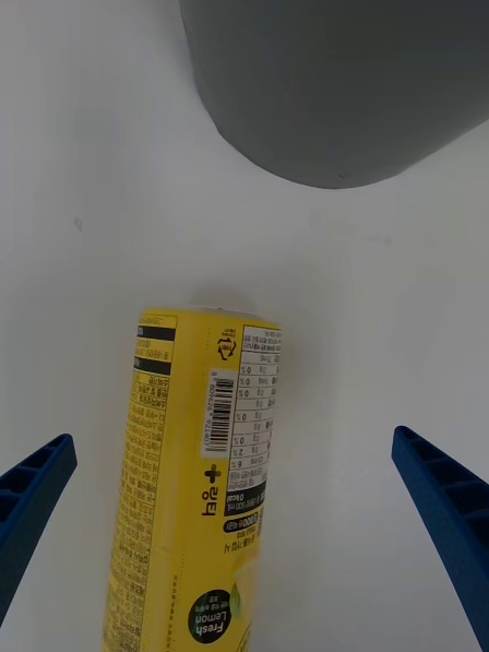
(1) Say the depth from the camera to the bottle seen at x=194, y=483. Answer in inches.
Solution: 6.3 inches
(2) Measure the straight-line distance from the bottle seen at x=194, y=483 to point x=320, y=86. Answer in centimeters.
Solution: 14.8 centimeters
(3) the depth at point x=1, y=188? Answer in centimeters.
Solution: 22.0 centimeters
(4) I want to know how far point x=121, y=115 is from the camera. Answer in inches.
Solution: 9.0 inches
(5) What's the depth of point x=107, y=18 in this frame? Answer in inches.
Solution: 9.1 inches
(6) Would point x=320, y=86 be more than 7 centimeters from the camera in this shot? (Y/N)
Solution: Y
